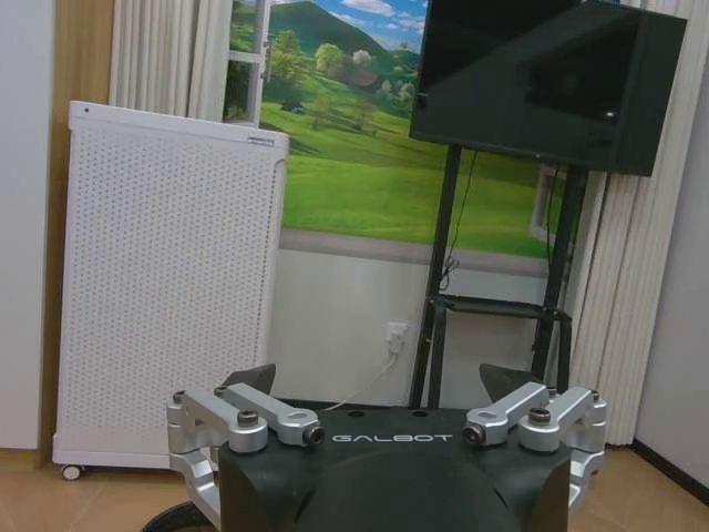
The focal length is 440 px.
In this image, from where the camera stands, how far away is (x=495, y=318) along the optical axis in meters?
1.896

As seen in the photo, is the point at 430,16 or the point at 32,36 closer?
the point at 32,36

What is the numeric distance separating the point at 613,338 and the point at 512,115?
102.6 centimetres

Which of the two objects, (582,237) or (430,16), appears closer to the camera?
(430,16)

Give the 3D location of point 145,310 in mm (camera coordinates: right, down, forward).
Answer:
(-585, 109, 1206)

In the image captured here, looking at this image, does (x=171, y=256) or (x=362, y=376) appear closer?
(x=171, y=256)

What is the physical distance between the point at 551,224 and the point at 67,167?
177.0cm

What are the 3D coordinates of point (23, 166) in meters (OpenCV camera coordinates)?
(-0.872, -0.275, 1.135)

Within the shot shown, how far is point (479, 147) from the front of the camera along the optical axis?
152.6 cm

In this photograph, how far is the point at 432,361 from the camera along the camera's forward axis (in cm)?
158.7

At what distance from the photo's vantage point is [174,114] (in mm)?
1461

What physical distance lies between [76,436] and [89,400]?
0.113m

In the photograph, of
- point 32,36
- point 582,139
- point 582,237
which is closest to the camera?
point 32,36

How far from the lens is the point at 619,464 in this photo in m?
1.761

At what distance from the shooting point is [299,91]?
166.0 cm

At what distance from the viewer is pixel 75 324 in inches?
46.82

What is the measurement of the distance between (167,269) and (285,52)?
3.156ft

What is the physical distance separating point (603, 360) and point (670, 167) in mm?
828

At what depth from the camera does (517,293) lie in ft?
6.211

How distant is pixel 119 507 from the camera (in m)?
1.181

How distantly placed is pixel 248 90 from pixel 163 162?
2.078 ft

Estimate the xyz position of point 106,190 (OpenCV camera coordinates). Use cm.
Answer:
(-65.9, -21.5, 114.6)

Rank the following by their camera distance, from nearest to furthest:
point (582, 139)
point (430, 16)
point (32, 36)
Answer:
point (32, 36), point (430, 16), point (582, 139)
